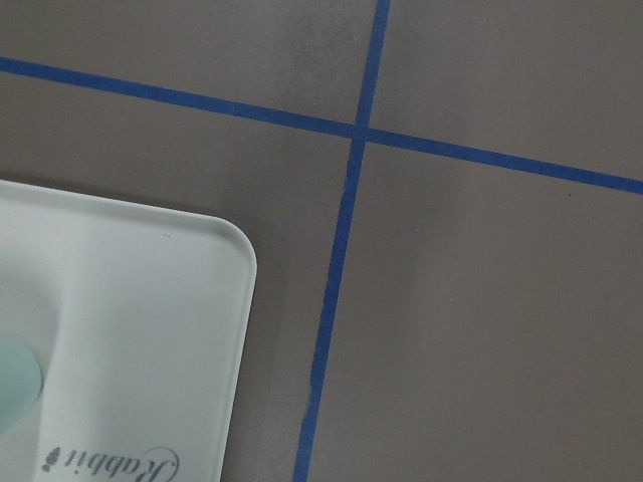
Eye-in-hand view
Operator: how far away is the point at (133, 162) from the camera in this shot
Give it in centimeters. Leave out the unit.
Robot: 32.6
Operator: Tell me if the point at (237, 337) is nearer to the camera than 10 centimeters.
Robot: no
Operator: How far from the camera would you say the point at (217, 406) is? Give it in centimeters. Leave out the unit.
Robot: 31.9
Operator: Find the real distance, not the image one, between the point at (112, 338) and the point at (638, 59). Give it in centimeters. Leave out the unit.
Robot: 44.1
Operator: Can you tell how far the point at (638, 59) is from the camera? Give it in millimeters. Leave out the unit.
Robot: 356
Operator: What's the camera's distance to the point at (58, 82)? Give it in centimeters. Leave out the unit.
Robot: 32.4
